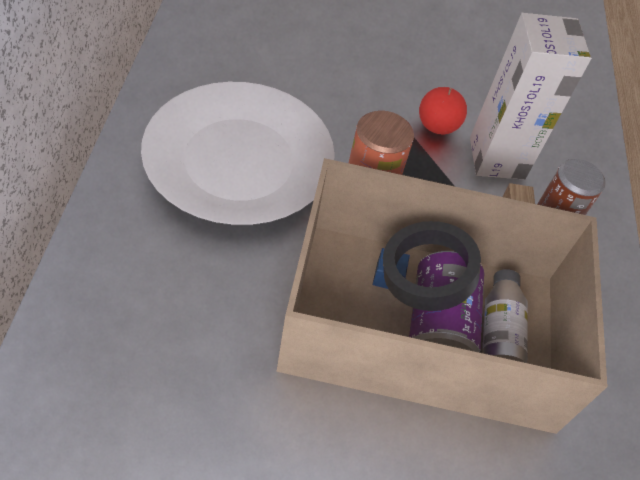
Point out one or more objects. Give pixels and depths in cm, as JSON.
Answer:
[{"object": "box", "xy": [528, 94], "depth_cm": 82.1}, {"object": "plate", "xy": [236, 152], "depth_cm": 90.8}]

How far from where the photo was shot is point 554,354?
78.0 cm

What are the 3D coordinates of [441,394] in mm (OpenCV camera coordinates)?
(123, 156, 716)

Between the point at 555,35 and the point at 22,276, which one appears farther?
the point at 22,276

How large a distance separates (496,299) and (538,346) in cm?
7.7

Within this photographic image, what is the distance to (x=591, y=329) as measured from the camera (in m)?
0.69

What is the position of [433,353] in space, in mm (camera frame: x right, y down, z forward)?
(105, 105, 652)

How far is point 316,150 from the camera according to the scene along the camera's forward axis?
2.990ft

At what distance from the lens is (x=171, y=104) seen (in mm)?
919

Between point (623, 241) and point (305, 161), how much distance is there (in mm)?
419

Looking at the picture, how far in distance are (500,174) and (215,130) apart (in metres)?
0.38

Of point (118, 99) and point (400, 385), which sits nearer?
point (400, 385)

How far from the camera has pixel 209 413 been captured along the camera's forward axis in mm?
709

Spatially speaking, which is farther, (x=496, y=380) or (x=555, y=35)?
(x=555, y=35)

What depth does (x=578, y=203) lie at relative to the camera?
2.544 feet

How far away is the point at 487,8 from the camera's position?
1.16 meters

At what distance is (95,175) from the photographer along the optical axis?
0.86m

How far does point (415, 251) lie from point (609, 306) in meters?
0.24
